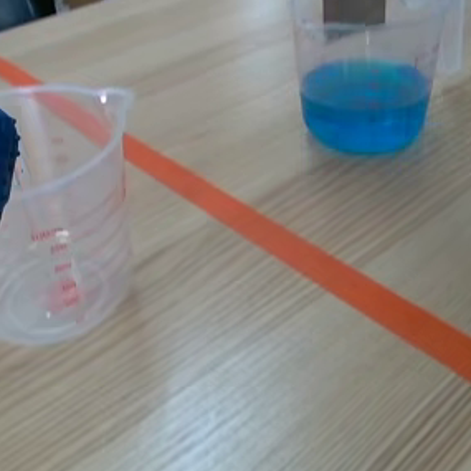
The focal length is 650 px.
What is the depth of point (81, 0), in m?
2.317
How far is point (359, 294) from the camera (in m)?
0.290
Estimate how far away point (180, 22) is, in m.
0.632
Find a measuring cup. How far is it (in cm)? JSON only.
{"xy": [50, 276], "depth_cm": 25.0}
